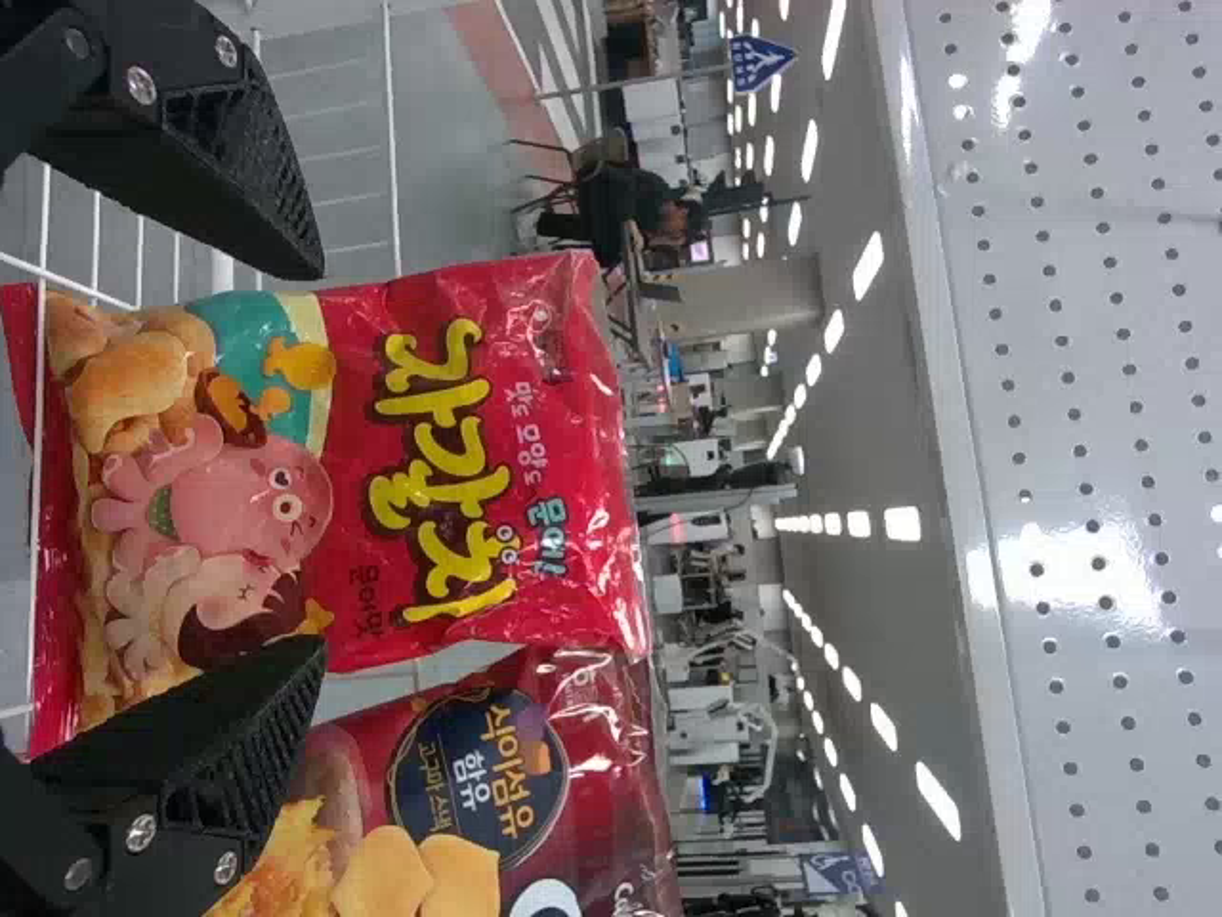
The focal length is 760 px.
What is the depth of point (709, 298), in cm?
562.3
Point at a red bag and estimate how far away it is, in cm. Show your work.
Position in the image: (379, 469)
Endpoints: (41, 524), (623, 451)
Span in the image = √((623 - 41)² + (524 - 451)²) = 587 px
Actual span ≈ 22.1 cm
Distance from the camera = focal length · actual span / span in the image = 760 · 22.1 / 587 = 28.6 cm
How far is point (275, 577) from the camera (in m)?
0.273
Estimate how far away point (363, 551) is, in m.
0.280
